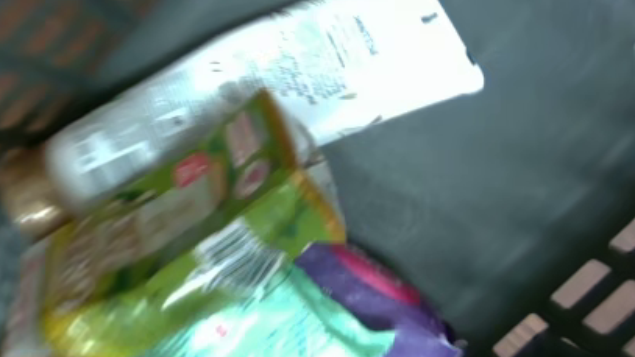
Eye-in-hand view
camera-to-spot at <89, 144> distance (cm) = 20.5
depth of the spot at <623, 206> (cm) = 25.7
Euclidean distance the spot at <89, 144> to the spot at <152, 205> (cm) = 4.6
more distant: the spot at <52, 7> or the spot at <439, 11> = spot at <439, 11>
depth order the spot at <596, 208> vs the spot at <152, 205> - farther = spot at <596, 208>
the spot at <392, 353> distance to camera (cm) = 21.0
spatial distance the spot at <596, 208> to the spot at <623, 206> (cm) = 1.0
